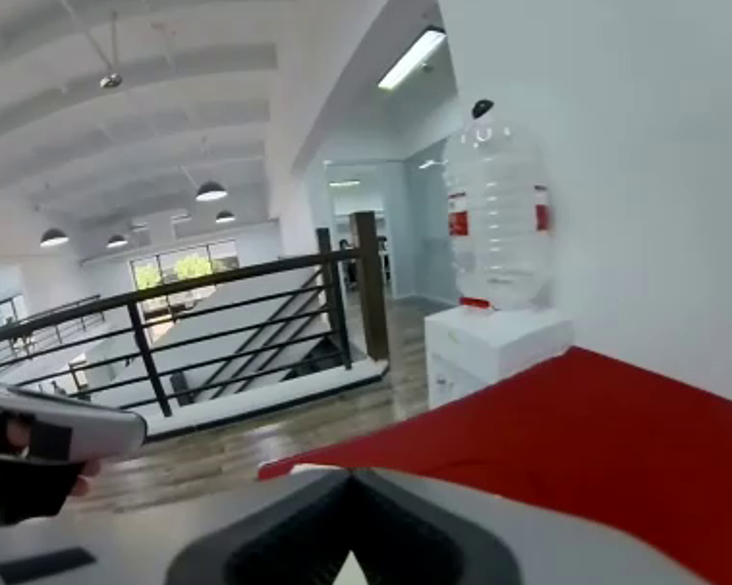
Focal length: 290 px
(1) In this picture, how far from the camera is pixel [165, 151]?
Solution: ~4.77 m
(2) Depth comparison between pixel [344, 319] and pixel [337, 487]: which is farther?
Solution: pixel [344, 319]
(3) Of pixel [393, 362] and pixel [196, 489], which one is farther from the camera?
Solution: pixel [393, 362]
